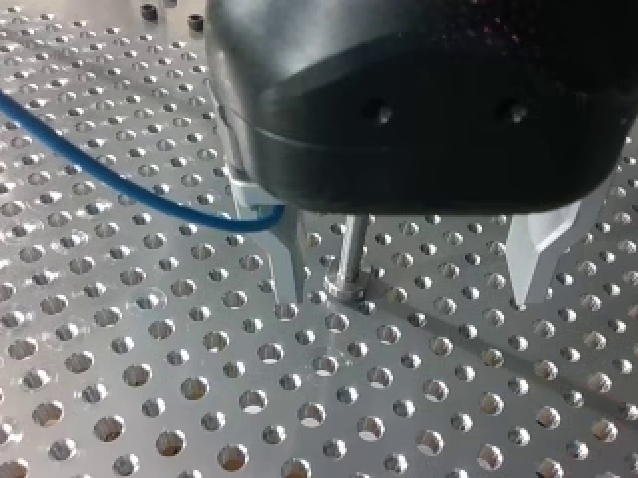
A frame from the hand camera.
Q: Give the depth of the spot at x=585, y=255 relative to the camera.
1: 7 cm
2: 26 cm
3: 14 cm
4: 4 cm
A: 2
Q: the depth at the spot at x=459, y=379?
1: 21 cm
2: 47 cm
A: 1
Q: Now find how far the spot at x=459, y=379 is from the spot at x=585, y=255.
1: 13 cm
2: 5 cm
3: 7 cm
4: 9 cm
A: 4
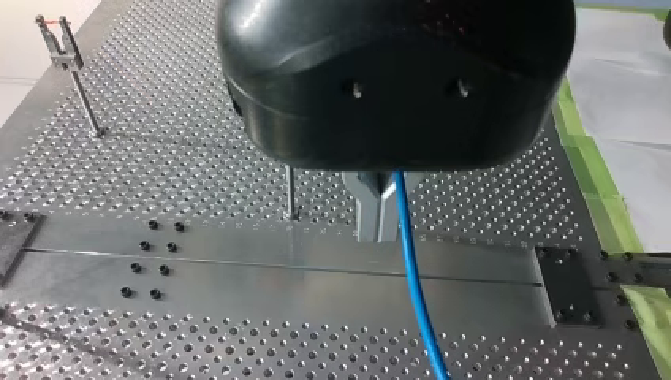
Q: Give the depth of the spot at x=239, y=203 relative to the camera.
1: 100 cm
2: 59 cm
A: 2
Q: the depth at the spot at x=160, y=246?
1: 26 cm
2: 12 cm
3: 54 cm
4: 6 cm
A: 3
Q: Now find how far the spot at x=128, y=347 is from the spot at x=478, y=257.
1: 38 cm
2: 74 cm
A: 1
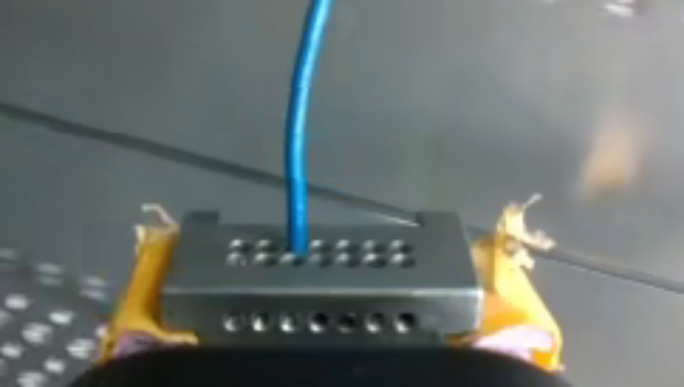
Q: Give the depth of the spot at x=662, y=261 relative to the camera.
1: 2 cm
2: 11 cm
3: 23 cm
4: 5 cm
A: 3
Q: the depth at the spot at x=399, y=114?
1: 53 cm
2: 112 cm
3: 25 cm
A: 3
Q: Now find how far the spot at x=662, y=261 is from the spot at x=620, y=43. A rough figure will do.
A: 6 cm
